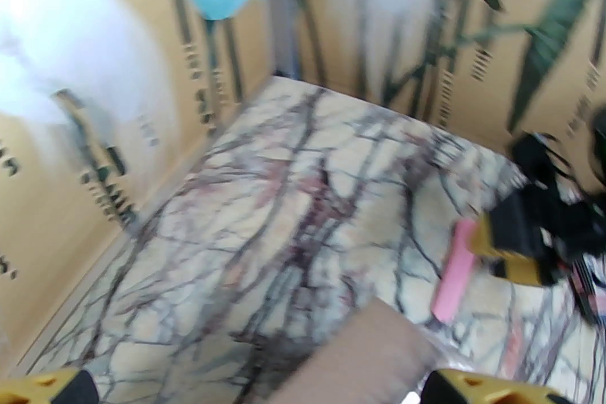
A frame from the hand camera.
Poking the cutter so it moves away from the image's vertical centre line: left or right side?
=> left
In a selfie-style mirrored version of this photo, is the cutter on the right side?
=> no
